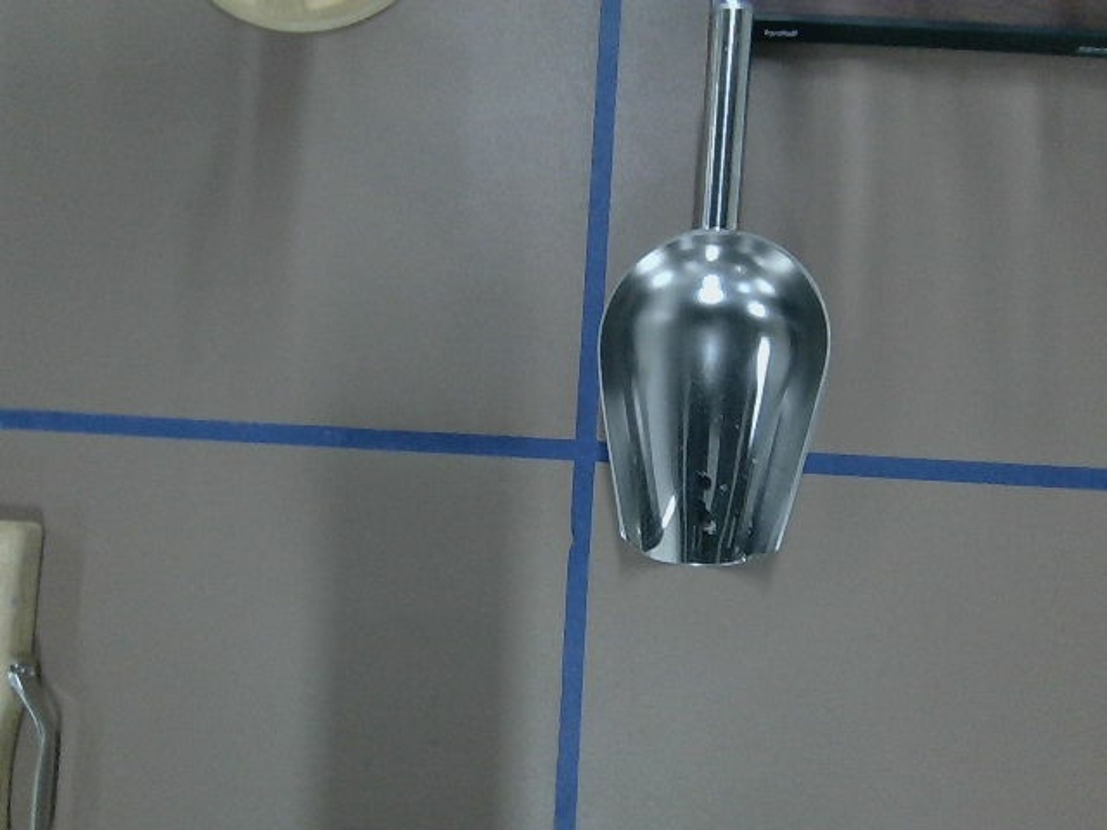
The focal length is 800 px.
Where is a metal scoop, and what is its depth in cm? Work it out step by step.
Location: (716, 329)
Opposite edges: (623, 281), (812, 281)
Size in pixels = 812 - 623 = 189 px
Physical size ≈ 7.9 cm
Depth = focal length · physical size / size in pixels = 800 · 7.9 / 189 = 33.4 cm
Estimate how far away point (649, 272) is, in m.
0.340
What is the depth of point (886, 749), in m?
0.361
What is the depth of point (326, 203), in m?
0.394
